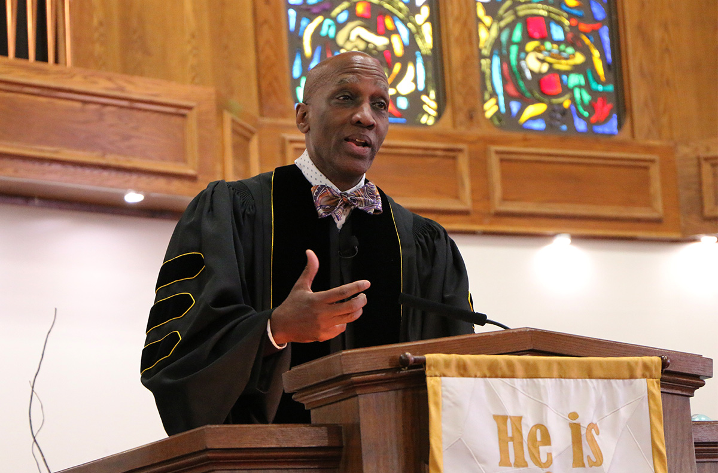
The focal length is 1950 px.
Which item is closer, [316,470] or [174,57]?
[316,470]

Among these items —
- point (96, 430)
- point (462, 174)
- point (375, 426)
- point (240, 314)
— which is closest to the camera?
point (375, 426)

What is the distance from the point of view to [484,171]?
520 inches

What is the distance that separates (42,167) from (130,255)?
1.11 meters

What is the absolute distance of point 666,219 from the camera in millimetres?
13557

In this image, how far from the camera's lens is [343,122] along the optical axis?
5667 mm

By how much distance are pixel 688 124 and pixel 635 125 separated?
1.32 feet

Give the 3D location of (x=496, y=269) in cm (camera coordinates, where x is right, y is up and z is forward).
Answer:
(91, -22, 1285)

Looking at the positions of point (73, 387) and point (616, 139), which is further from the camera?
point (616, 139)

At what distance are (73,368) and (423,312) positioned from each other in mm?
5321

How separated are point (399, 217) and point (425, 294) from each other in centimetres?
34

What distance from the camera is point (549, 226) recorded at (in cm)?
1311

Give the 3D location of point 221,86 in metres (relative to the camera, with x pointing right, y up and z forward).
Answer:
(-0.86, 0.94, 12.26)

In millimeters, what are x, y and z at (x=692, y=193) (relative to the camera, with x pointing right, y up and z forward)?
(2341, 302, 13688)

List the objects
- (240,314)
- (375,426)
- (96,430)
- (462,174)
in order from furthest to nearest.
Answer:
(462,174) → (96,430) → (240,314) → (375,426)

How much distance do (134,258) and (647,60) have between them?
474 centimetres

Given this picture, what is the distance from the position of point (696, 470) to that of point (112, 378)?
7515 mm

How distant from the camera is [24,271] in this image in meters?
10.6

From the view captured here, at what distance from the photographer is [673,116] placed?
46.3 ft

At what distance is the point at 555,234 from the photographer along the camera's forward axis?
13144 mm

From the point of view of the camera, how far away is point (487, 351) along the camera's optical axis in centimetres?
337

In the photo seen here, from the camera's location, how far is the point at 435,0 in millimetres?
13895

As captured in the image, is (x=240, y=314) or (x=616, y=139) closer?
(x=240, y=314)
